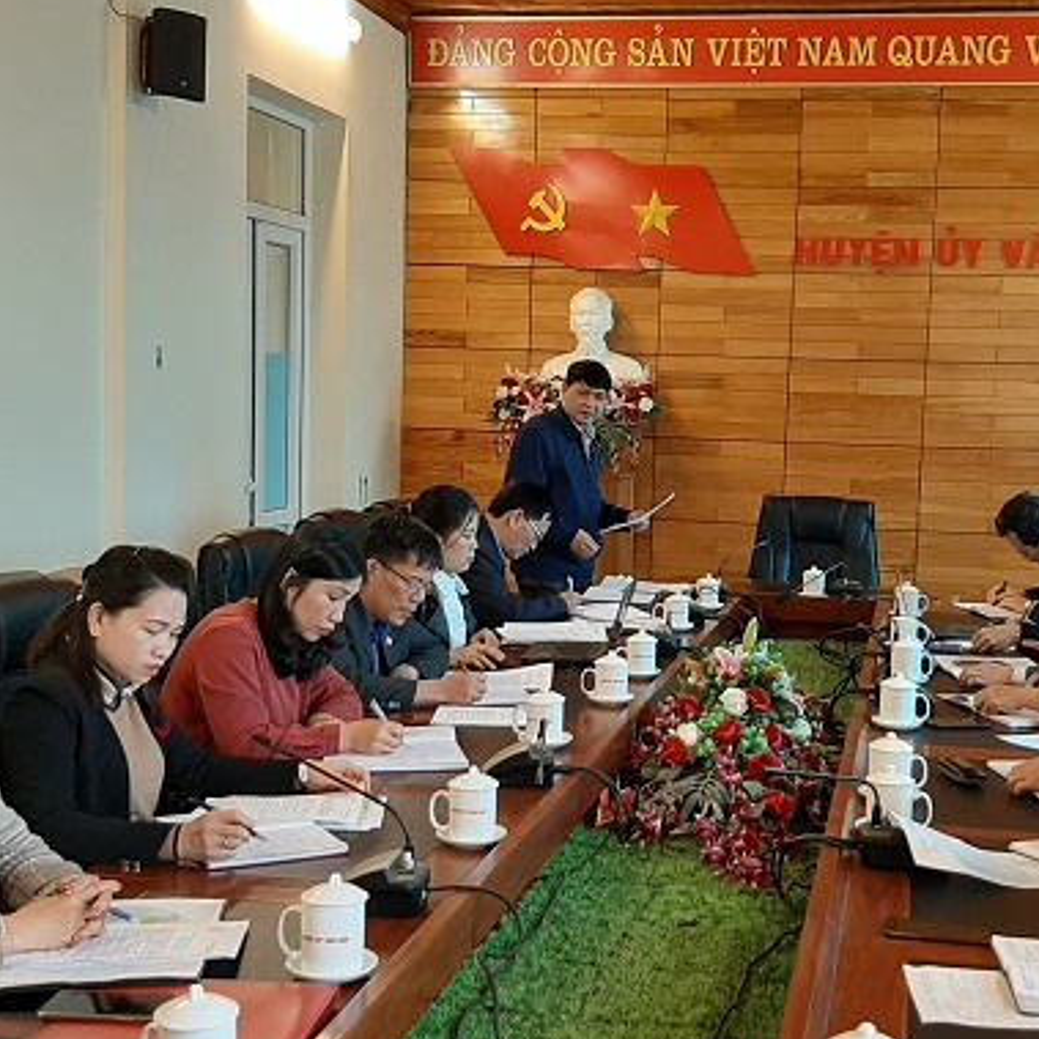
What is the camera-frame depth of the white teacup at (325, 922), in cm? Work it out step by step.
Edge pixels: (338, 873), (338, 984)
Physical size across the view ≈ 14.2 cm
Apparent size = 984 - 873 = 111 px
Focal length ≈ 1650 px
Depth = focal length * physical size / apparent size = 1650 * 14.2 / 111 = 211.1 cm
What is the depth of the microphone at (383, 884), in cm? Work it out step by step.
Edge pixels: (286, 748), (393, 919)
Physical size across the view ≈ 30.9 cm
Apparent size = sqrt((393 - 286)^2 + (919 - 748)^2) = 202 px
Depth = focal length * physical size / apparent size = 1650 * 30.9 / 202 = 252.4 cm
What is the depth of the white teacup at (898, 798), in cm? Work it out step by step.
Edge pixels: (867, 798), (930, 798)
Physical size across the view ≈ 11.0 cm
Apparent size = 930 - 867 = 63 px
Depth = focal length * physical size / apparent size = 1650 * 11.0 / 63 = 288.1 cm
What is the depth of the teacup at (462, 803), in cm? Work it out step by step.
Edge pixels: (470, 768), (470, 850)
Physical size across the view ≈ 15.0 cm
Apparent size = 850 - 768 = 82 px
Depth = focal length * physical size / apparent size = 1650 * 15.0 / 82 = 301.8 cm
